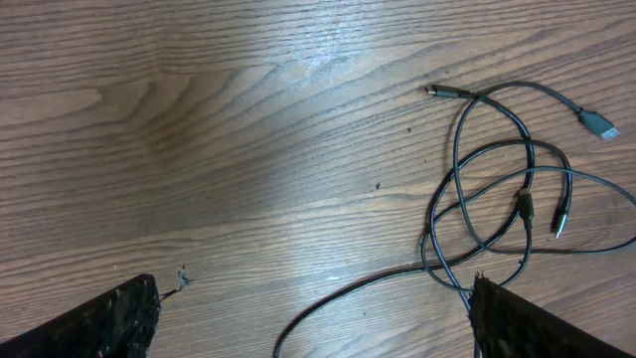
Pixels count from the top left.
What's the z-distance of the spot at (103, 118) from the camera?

242 mm

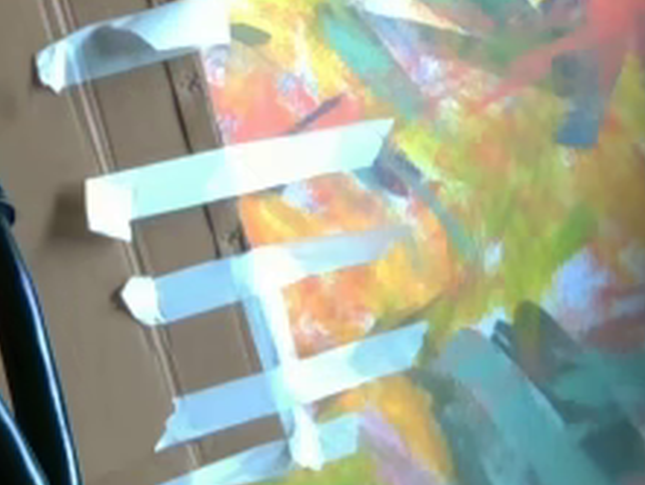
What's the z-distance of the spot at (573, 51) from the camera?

1119 mm

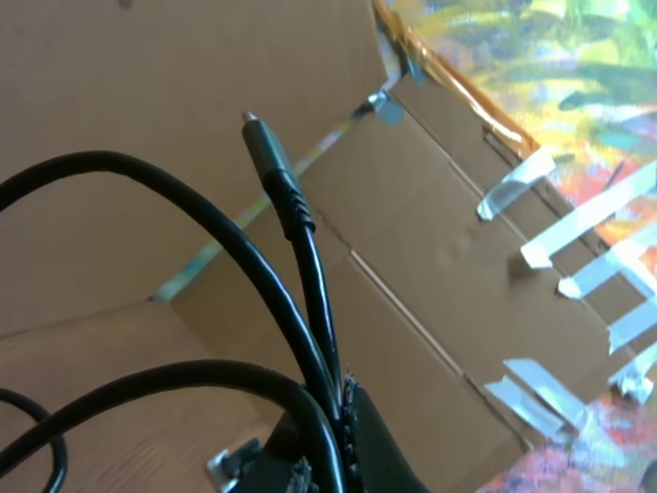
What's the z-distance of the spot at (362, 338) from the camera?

1036 mm

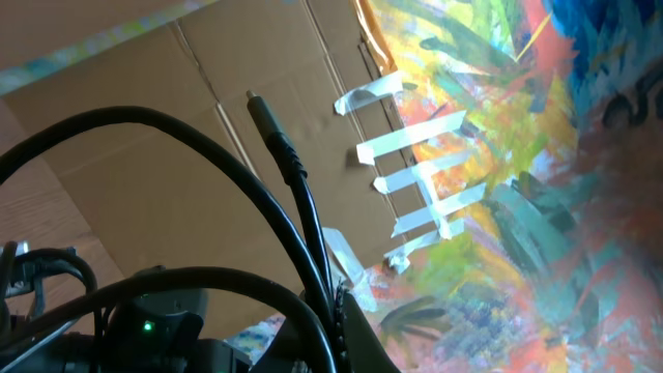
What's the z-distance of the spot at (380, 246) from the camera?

1003 mm

